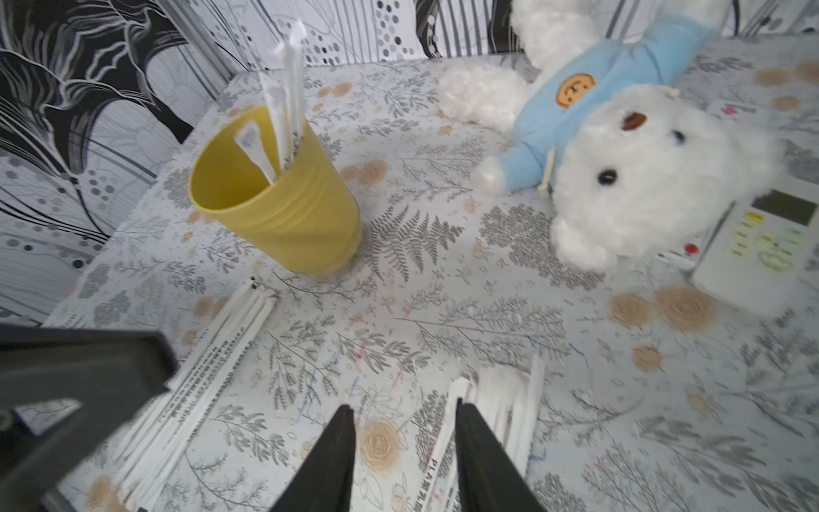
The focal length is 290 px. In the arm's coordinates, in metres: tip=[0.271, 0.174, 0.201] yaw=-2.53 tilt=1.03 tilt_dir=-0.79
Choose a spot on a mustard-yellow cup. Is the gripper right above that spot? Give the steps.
Mustard-yellow cup: at (284, 212)
Where the gripper would land: (464, 434)
Offset right in the picture ≈ -0.117 m
Offset up in the picture ≈ 0.143 m
Picture right, in the arm's axes = (cos(yaw), sin(yaw)) = (cos(-2.53), sin(-2.53)) = (-0.819, -0.574)
Picture up, in the arm's axes = (-sin(yaw), cos(yaw)) = (0.574, -0.819)
Move = offset right × picture right + offset up × picture up = -0.117 × (-0.819, -0.574) + 0.143 × (0.574, -0.819) = (0.178, -0.050) m
Target = tip + move = (0.271, 0.174) + (0.178, -0.050) = (0.449, 0.124) m
Length of the move = √(0.178² + (-0.050)²) = 0.185 m
Lined up (within 0.02 m)? 0.185 ≥ 0.02, so no
